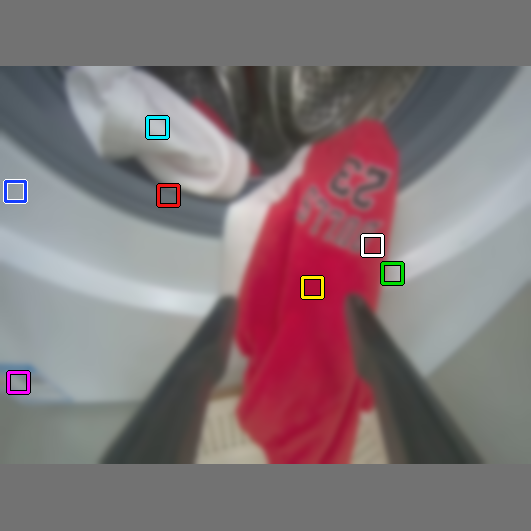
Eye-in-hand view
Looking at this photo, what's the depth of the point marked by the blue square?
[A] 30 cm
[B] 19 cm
B
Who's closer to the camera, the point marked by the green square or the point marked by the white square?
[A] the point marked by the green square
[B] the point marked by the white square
B
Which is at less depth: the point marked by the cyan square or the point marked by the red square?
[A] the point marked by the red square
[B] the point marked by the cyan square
B
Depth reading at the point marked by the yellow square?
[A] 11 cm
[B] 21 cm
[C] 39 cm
B
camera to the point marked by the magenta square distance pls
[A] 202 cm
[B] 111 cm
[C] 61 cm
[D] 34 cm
D
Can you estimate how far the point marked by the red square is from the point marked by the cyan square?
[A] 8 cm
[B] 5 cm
B
